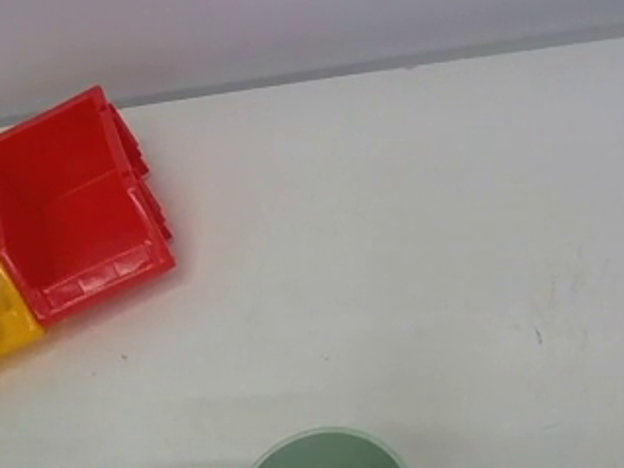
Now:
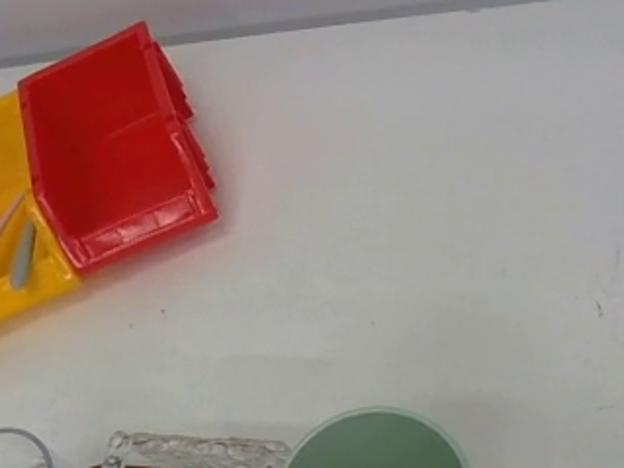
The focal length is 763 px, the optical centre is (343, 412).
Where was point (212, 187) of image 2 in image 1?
[169, 237]
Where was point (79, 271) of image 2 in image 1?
[41, 322]
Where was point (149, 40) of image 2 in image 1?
[105, 102]
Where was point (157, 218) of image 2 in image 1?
[116, 269]
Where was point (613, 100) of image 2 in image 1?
[541, 144]
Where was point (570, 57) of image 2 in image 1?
[500, 106]
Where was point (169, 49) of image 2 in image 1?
[124, 111]
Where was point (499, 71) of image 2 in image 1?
[436, 121]
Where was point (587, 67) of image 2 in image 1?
[516, 115]
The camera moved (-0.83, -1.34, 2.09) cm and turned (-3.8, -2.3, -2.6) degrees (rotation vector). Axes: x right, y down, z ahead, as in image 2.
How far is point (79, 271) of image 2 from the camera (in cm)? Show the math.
In image 1: (41, 322)
Lens distortion: small
Corrected for the turn = (41, 322) rotated by (3.8, 2.3, 2.6) degrees = (78, 259)
Shift in y = 259 − 271 = -12 px
Pixels from centre = 259 − 412 = -153 px
Depth = (focal length × move down − pixels from centre × move ahead) / shift = (763 × (-1.34) − (-153) × 2.09) / (-12) = (-1022.42 − (-319.77)) / (-12) = -702.65 / (-12) = 58.6 cm
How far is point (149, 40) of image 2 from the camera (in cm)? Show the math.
In image 1: (105, 102)
Lens distortion: small
Corrected for the turn = (105, 102) rotated by (3.8, 2.3, 2.6) degrees = (147, 35)
Shift in y = 35 − 40 = -5 px, too small to triangulate
Estimated depth ≈ 59.9 cm
